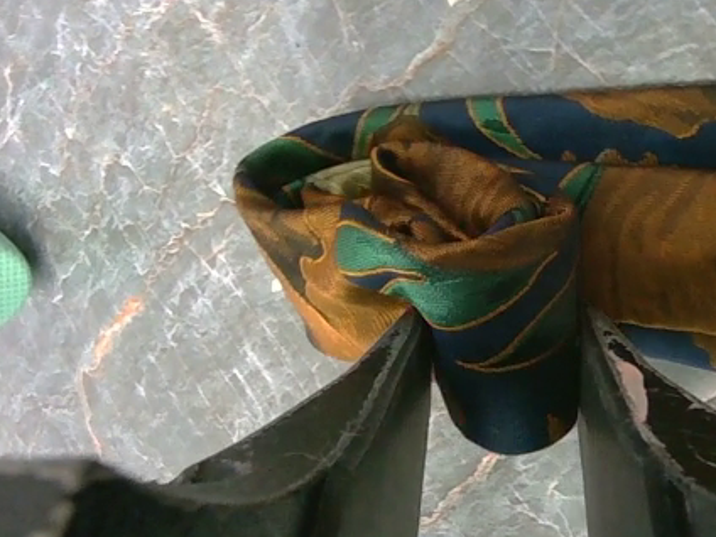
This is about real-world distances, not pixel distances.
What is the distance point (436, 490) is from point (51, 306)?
20.1 cm

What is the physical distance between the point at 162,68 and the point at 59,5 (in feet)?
0.18

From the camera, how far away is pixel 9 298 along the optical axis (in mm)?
316

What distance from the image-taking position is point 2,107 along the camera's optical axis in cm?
30.7

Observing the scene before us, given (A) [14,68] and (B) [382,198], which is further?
(A) [14,68]

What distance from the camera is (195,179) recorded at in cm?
23.8

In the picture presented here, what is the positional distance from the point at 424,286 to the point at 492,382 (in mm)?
23

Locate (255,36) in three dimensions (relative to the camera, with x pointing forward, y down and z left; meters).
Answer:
(0.198, -0.061, 0.026)

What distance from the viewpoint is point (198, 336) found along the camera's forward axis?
265mm

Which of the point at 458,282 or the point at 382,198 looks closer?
the point at 458,282

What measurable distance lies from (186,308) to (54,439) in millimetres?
159

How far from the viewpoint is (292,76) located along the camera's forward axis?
19.3cm

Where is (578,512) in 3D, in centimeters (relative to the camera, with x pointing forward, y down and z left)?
(17.4, 6.0, -5.4)

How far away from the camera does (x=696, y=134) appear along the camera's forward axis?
11.9 cm

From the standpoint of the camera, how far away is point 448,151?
0.15m

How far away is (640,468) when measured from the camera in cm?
7.3

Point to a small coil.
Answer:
(468,227)

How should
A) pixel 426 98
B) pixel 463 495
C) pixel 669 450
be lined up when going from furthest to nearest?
pixel 463 495, pixel 426 98, pixel 669 450
